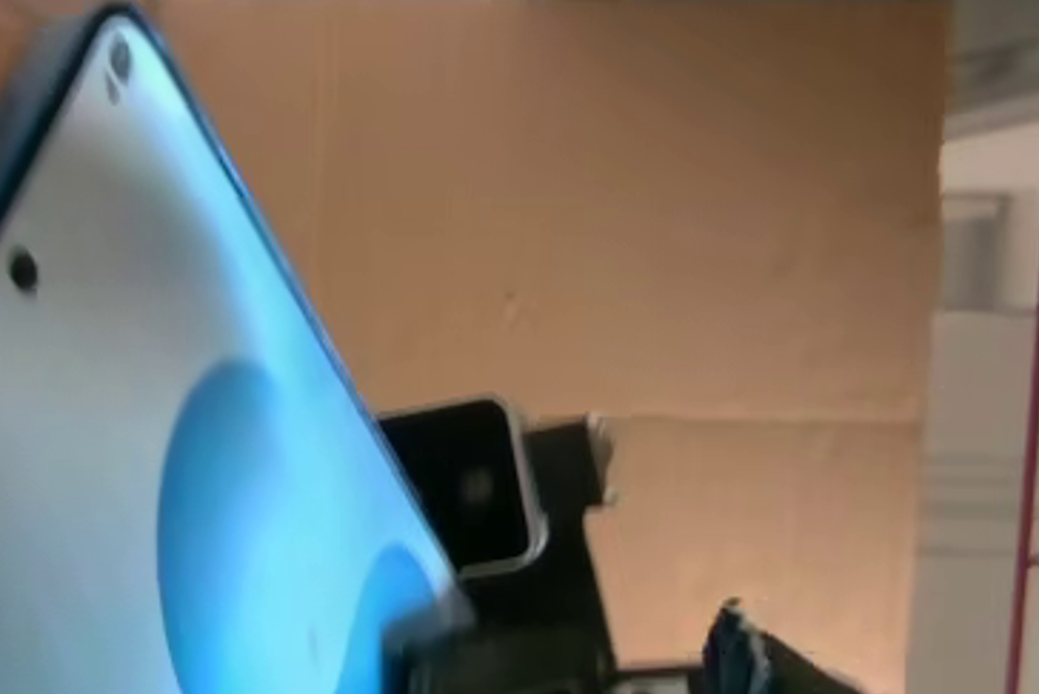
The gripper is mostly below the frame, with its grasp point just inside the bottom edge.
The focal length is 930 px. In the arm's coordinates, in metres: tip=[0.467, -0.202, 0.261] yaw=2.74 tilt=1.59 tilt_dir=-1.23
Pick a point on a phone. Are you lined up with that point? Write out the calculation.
Phone: pixel (81, 572)
Spot straight below the gripper: (262, 678)
Error right in the picture ≈ -0.009 m
Error up in the picture ≈ -0.029 m (measured in the arm's xy plane; from this camera angle, the point appears above the landing spot)
Picture right, in the arm's axes = (cos(yaw), sin(yaw)) = (cos(2.74), sin(2.74)) = (-0.920, 0.391)
Picture up, in the arm's axes = (-sin(yaw), cos(yaw)) = (-0.391, -0.920)
Move = error right × picture right + error up × picture up = -0.009 × (-0.920, 0.391) + (-0.029) × (-0.391, -0.920) = (0.020, 0.023) m
Target = tip + move = (0.467, -0.202) + (0.020, 0.023) = (0.487, -0.179) m
Distance to move = √(0.020² + 0.023²) = 0.030 m
Lined up (within 0.02 m)? 0.030 ≥ 0.02, so no
